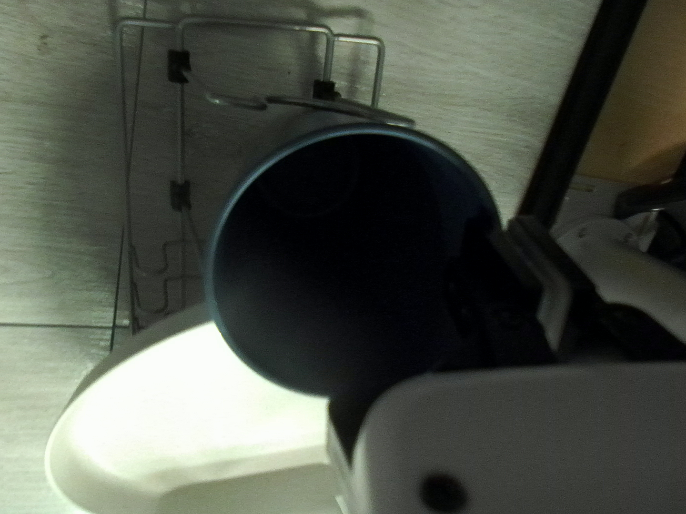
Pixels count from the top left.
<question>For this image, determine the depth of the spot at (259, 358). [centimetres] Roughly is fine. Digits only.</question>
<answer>16</answer>
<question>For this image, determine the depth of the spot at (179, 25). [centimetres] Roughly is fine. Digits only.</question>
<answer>28</answer>
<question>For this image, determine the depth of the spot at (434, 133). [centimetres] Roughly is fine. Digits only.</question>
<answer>38</answer>
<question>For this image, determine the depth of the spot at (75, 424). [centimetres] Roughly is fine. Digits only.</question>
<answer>26</answer>
